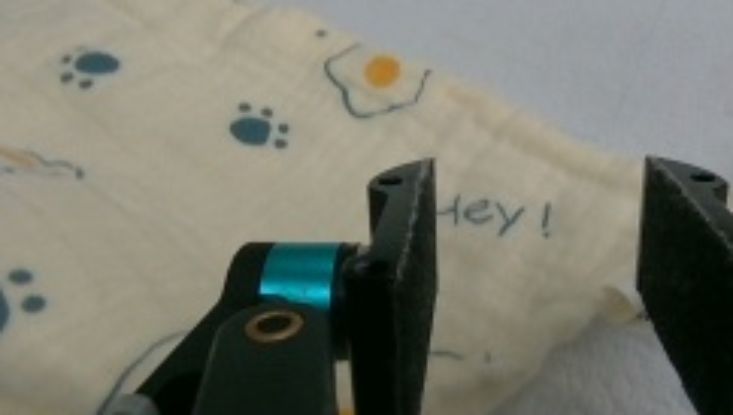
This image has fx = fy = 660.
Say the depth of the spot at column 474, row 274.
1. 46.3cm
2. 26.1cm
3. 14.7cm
3.
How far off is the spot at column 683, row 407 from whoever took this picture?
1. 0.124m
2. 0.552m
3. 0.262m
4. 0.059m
1.
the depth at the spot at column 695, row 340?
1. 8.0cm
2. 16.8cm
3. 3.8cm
1.
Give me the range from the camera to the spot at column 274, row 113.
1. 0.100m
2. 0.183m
2.
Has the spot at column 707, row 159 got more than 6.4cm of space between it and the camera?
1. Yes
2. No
1.
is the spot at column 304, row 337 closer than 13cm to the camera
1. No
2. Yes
2.
